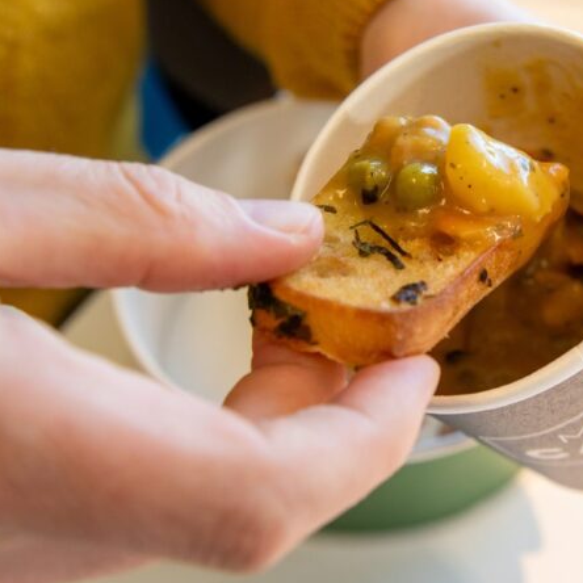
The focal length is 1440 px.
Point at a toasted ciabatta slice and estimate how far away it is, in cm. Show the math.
Position in the image: (412, 242)
Edges: (279, 339), (525, 155)
Apparent span = √((525 − 279)² + (339 − 155)²) = 307 px
Actual span ≈ 6.5 cm
Depth = focal length × actual span / apparent span = 1440 × 6.5 / 307 = 30.5 cm
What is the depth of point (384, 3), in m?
0.402
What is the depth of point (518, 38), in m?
0.321
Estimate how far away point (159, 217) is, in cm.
28.6
